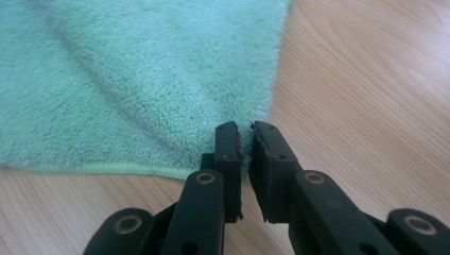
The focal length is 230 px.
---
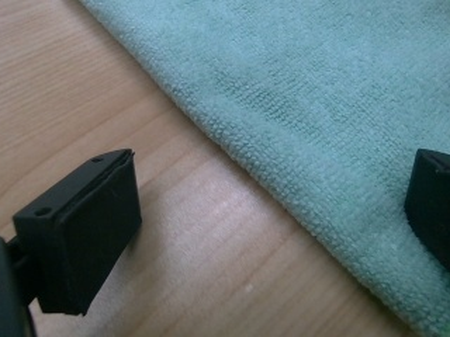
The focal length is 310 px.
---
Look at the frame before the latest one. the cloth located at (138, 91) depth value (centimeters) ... 11.9
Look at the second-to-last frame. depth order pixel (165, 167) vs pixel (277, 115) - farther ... pixel (277, 115)
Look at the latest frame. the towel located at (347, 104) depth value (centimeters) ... 10.3
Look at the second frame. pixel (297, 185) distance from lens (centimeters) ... 8.9
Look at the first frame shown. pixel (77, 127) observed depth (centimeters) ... 11.3
